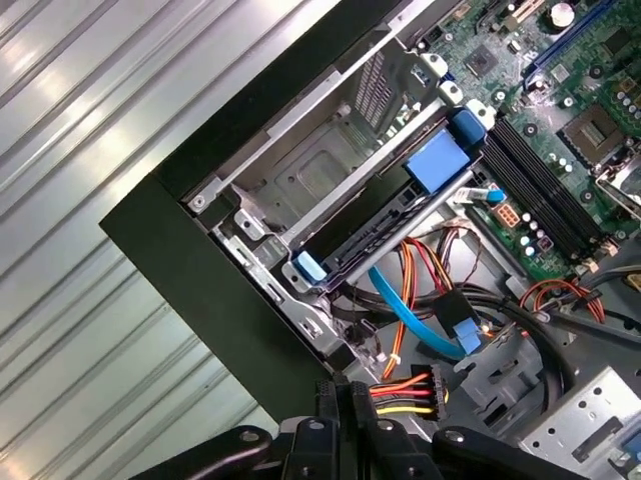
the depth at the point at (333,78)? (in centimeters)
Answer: Looks like 18.7cm.
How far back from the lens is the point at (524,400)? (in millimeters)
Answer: Around 340mm.
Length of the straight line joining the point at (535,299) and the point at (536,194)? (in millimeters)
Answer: About 88mm, straight-line.
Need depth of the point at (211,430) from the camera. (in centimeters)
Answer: It's 36.1cm away.
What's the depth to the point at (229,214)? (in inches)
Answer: It's 7.5in away.
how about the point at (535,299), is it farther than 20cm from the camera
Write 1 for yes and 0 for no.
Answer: 1
